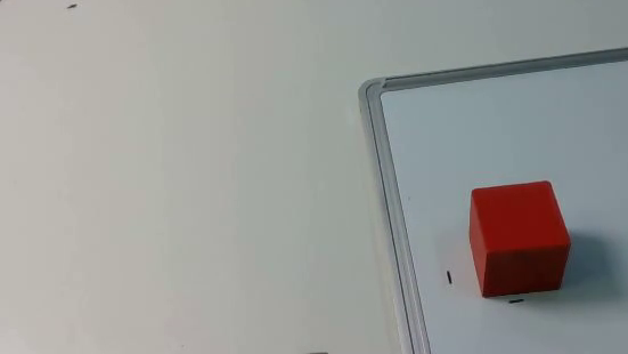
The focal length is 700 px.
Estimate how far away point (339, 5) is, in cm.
68.2
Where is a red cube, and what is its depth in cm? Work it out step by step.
Location: (518, 232)
Edge pixels: (514, 185), (525, 291)
Size in pixels = √((525 - 514)² + (291 - 185)²) = 107 px
True size ≈ 6.6 cm
Depth = focal length × true size / size in pixels = 700 × 6.6 / 107 = 43.2 cm
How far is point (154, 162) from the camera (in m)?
0.548
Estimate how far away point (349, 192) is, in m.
0.515
